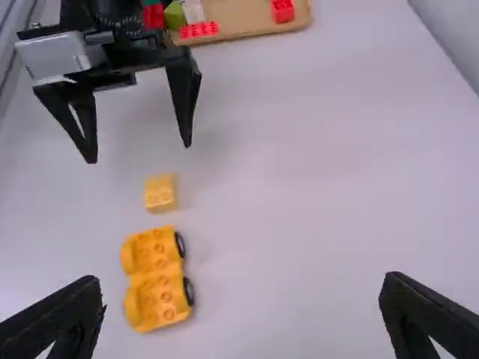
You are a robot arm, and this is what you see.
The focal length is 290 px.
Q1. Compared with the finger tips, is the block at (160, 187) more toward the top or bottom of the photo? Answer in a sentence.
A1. The block at (160, 187) is closer to the top edge than the finger tips.

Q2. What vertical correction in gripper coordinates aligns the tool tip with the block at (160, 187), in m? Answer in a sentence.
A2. Go 0.076 meters down.

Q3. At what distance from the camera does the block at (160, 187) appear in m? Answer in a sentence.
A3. It's roughly 0.331 meters from the lens.

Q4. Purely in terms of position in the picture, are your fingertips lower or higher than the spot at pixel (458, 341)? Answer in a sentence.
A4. The fingertips are higher in the picture.

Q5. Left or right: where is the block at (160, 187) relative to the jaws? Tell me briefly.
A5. Left, that's it.

